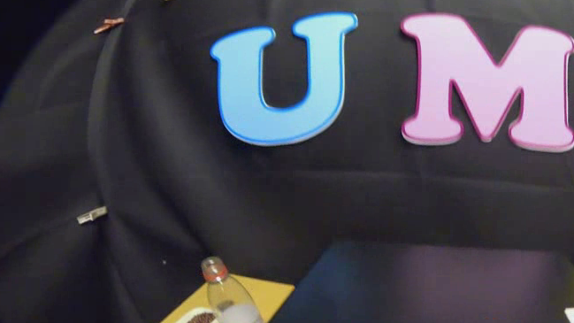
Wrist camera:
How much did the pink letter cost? The photo can't show what the pink letter cost, so I can't tell.
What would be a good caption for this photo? Two big colorful letters hang on a dark cloth above a clear container and a yellow surface.
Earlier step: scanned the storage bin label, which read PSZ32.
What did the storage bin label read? PSZ32
Out of the spot at (x=233, y=124) and the bottle near (x=233, y=307), which one is the farther away? Answer in a sentence. I think the spot at (x=233, y=124).
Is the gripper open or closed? Can't tell; no gripper is visible
depth from camera for the spot at (x=538, y=163)
Roughly is fine. Tell me briefly. About 375 mm.
